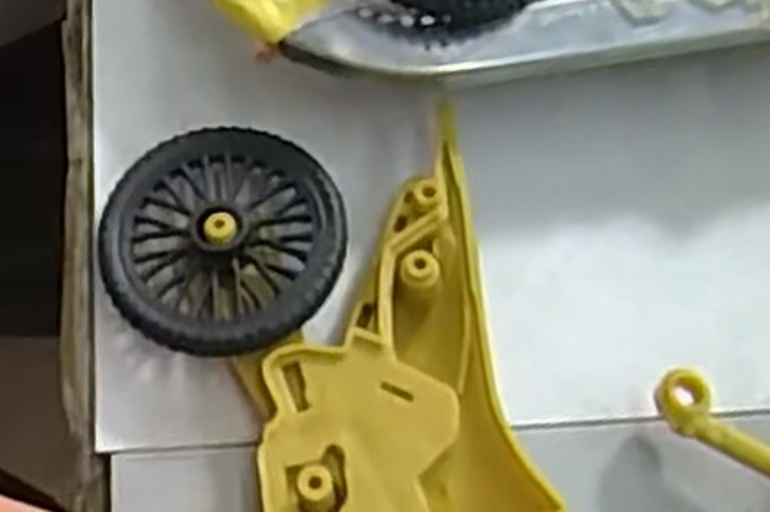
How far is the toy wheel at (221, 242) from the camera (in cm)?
18.9
